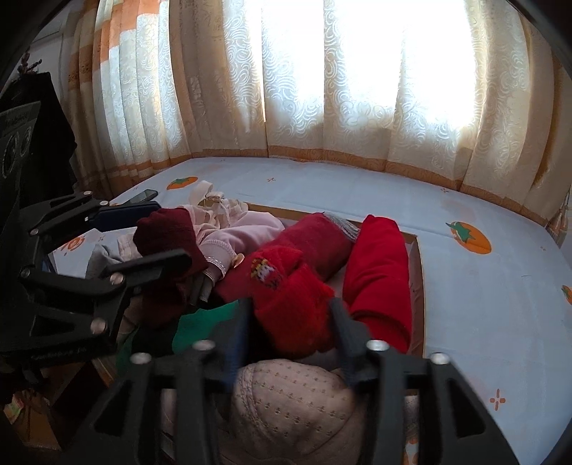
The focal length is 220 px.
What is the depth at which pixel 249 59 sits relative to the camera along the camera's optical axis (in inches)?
16.57

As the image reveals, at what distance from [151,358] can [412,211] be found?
383 mm

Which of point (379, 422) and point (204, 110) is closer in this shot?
point (379, 422)

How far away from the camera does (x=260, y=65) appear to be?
42.6cm

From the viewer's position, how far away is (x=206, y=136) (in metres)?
0.65

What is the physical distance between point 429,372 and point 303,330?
0.210 ft

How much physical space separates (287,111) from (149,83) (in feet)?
1.88

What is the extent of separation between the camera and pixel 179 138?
27.39 inches

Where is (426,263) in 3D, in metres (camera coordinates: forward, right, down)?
(0.227, 0.170, 0.024)

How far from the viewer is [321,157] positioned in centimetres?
53.1

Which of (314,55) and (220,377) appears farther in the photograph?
(314,55)

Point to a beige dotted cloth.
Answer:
(286, 397)

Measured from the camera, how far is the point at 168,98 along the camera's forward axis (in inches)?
22.99

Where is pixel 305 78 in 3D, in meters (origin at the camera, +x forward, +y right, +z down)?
(0.407, 0.046, -0.387)

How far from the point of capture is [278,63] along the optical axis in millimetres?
401

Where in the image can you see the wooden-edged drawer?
[418, 272]

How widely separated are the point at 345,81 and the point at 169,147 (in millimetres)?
681

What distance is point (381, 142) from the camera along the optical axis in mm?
433

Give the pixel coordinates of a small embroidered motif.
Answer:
(262,271)

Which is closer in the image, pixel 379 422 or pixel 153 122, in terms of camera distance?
pixel 379 422
